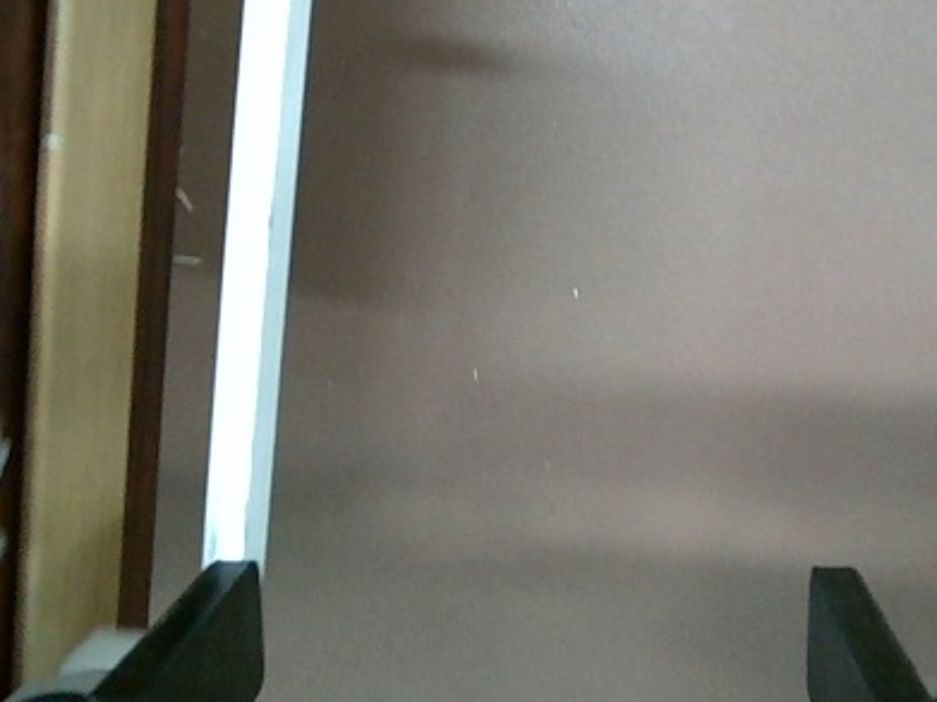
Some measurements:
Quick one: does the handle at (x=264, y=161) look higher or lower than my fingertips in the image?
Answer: higher
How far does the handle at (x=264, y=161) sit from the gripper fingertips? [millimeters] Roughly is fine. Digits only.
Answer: 88
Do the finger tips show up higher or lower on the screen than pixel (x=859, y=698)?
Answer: higher
